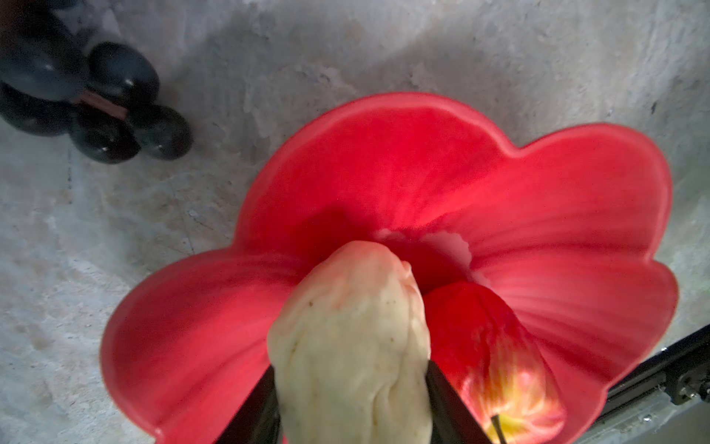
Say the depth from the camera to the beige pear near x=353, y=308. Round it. 3in
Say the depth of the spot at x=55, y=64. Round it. 3in
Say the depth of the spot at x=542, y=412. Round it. 4in
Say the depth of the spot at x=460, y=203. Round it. 5in
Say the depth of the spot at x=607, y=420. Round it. 11in
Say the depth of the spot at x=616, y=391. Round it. 10in
